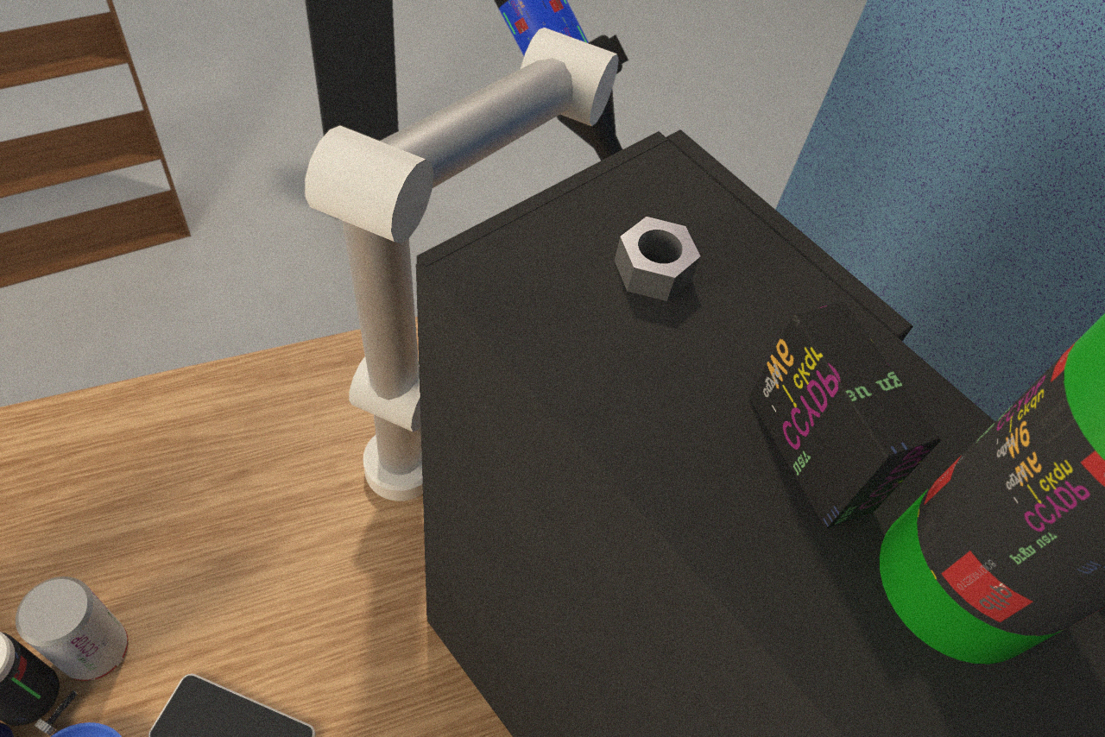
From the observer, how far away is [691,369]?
18.44 inches

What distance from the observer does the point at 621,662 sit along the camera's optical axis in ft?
1.787

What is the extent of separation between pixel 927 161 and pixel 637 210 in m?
0.609

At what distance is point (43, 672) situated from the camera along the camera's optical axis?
2.826ft

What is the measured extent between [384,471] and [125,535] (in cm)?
28.9

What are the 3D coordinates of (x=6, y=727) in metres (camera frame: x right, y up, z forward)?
(-0.517, -0.340, 0.855)

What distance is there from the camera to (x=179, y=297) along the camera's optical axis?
7.138 ft

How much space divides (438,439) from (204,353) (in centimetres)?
165.3

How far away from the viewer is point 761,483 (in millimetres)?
435

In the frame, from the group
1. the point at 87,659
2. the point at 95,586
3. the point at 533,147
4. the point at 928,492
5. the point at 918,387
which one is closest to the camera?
the point at 928,492

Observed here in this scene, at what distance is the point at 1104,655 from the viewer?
15.93 inches

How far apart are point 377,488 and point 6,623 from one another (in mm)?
397

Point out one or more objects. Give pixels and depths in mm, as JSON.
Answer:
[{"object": "can", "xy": [72, 628], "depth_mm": 817}, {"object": "bolt", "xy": [55, 715], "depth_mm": 875}]

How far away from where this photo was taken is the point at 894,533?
16.15 inches

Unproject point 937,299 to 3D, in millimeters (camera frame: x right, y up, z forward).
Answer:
(440, 78, 1031)

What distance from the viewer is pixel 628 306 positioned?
1.599ft

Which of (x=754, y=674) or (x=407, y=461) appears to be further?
(x=407, y=461)

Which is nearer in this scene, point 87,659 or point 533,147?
point 87,659
